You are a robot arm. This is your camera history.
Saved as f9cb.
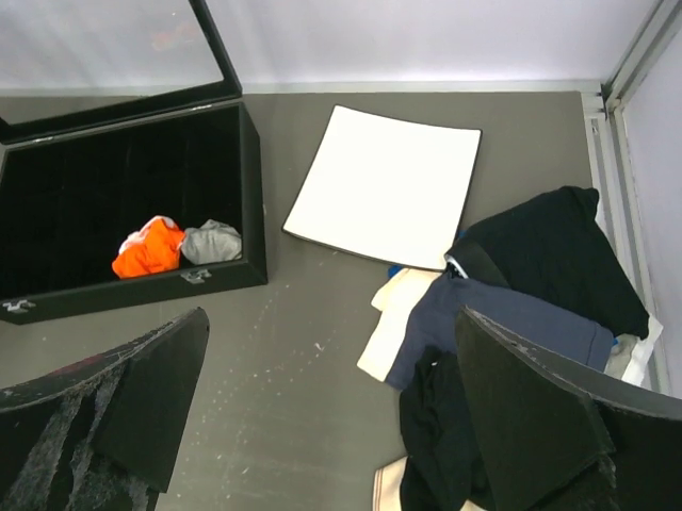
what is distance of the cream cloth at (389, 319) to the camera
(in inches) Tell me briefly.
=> It's roughly 18.8 inches from the lens.
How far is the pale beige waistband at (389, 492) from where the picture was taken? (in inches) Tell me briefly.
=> The pale beige waistband at (389, 492) sits about 16.0 inches away.
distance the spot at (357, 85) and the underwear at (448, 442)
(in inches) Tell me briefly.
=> About 20.7 inches, straight-line.
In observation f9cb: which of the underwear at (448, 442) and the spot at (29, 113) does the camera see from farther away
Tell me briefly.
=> The spot at (29, 113) is the farther one.
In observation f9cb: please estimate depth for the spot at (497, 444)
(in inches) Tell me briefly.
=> The camera is 4.3 inches from the spot at (497, 444).
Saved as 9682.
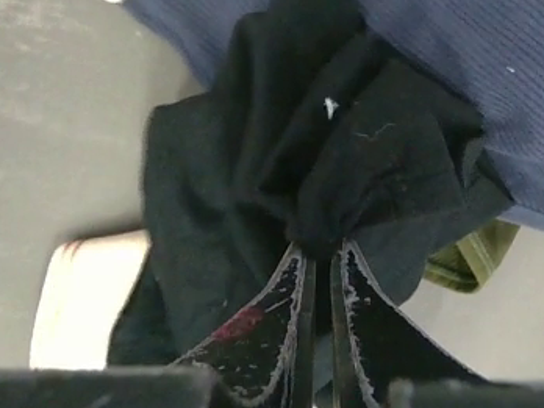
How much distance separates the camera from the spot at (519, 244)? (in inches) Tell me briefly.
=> Its depth is about 10.1 inches.
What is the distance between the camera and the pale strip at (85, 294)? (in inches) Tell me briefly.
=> That's 8.9 inches.
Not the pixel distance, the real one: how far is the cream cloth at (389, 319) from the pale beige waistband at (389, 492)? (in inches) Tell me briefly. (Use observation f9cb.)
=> About 6.9 inches.
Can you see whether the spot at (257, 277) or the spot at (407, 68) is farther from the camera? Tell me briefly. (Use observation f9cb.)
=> The more distant is the spot at (407, 68).
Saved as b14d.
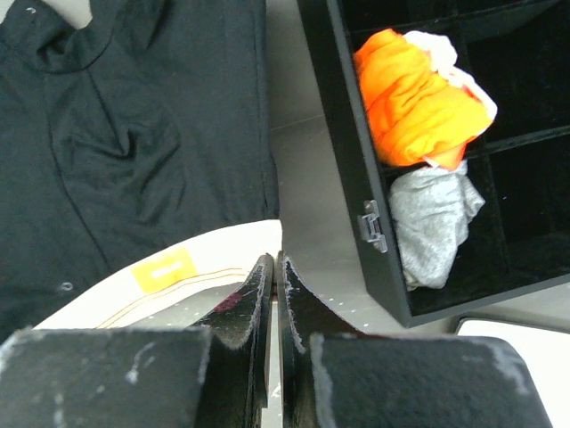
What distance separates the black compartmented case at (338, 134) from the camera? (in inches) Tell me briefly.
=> It's roughly 9.5 inches from the lens.
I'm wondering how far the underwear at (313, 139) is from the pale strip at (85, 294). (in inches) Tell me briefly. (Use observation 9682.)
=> They're about 4.7 inches apart.
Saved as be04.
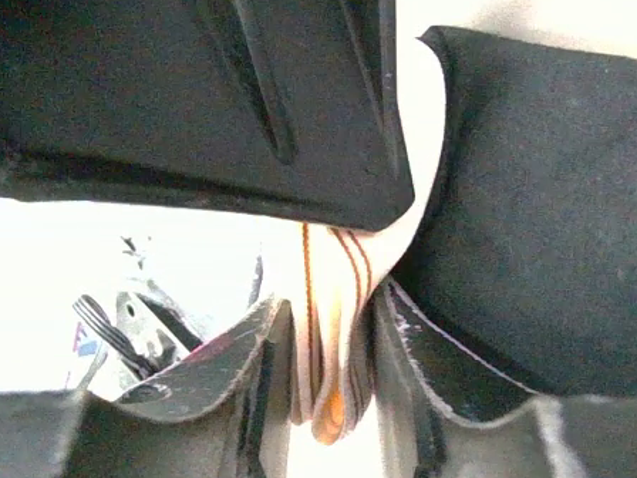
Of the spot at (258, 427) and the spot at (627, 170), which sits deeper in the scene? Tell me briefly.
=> Probably the spot at (627, 170).
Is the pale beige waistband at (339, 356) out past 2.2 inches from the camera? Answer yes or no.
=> yes
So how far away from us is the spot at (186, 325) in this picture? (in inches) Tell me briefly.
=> Roughly 9.8 inches from the viewpoint.
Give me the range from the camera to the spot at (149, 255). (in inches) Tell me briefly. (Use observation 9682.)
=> That's 7.7 inches.
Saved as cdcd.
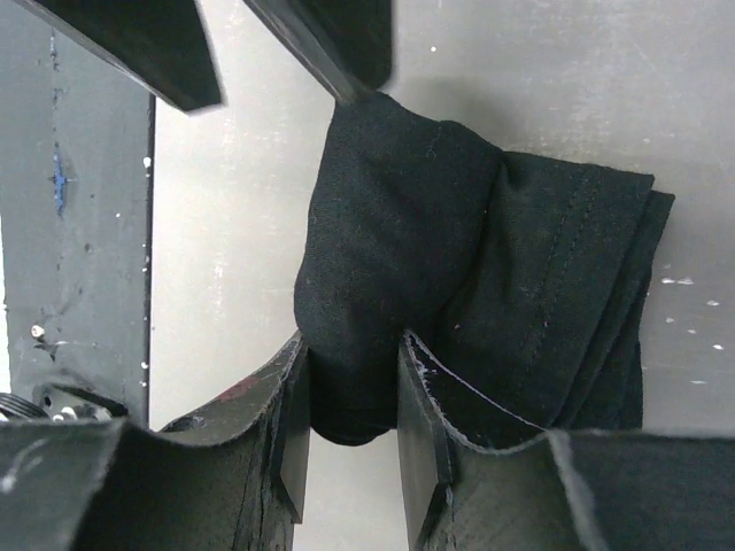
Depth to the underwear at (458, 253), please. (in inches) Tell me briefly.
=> Looks like 5.2 inches.
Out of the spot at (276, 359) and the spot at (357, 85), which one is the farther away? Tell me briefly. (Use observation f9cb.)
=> The spot at (357, 85) is deeper.
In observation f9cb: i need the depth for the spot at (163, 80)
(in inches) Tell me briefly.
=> 22.4 inches from the camera.
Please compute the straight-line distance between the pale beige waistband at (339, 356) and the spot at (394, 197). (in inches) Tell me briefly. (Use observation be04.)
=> They're about 1.5 inches apart.
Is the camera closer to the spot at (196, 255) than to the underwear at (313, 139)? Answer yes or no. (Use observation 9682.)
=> no
